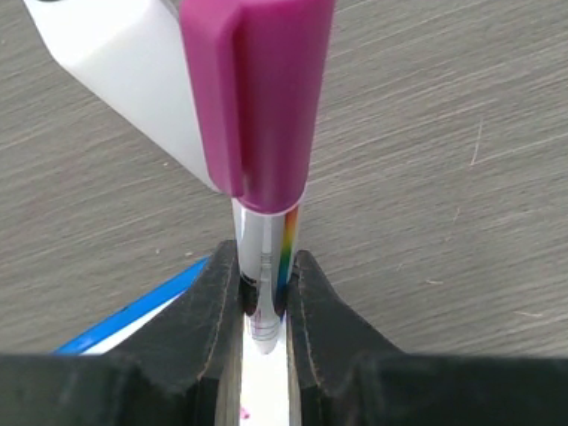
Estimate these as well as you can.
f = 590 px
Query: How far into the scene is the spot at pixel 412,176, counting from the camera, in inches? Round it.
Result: approx. 13 in
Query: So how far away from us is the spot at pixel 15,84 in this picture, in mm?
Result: approx. 438 mm
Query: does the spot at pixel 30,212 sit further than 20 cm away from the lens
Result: yes
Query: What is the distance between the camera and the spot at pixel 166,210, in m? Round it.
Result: approx. 0.37 m
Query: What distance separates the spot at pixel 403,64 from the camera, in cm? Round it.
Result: approx. 35 cm
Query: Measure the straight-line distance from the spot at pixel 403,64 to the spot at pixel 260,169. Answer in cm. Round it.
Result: approx. 30 cm
